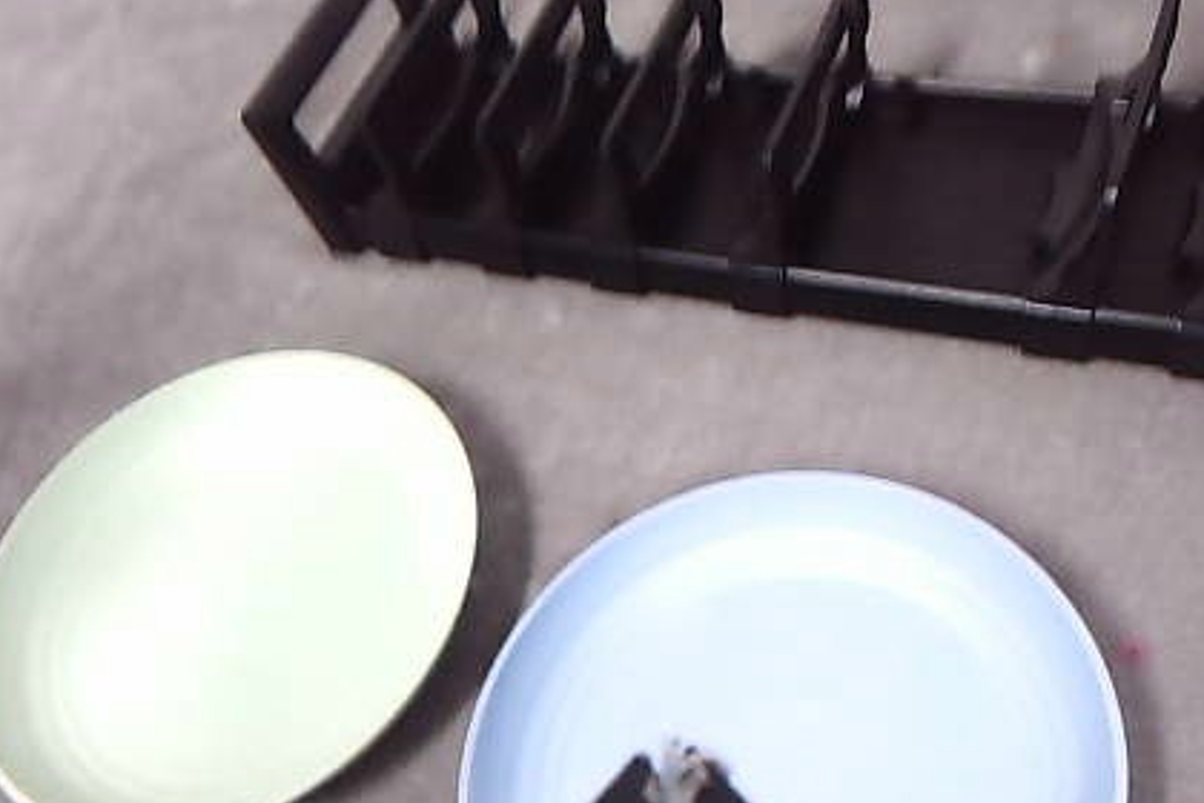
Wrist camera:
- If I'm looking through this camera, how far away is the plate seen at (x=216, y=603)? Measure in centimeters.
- 49.7 cm
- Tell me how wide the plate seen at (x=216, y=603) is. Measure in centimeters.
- 20.0 cm
